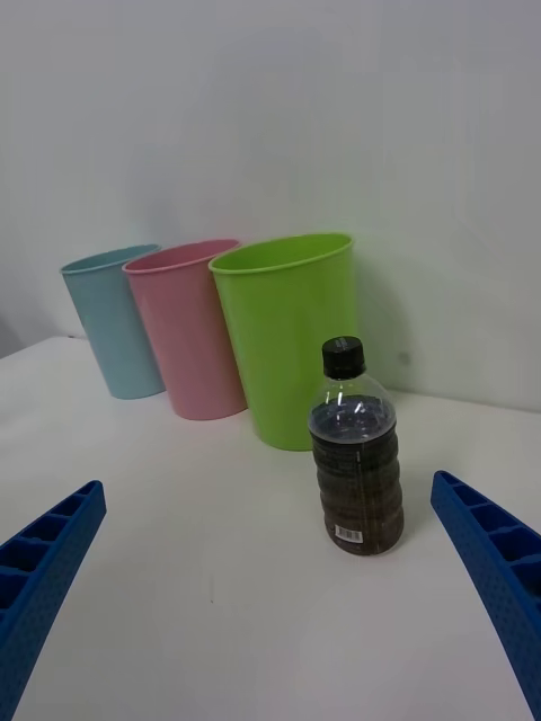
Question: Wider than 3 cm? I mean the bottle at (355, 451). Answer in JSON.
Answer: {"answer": true}

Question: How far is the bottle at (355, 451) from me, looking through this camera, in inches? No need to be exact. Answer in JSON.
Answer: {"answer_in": 13}

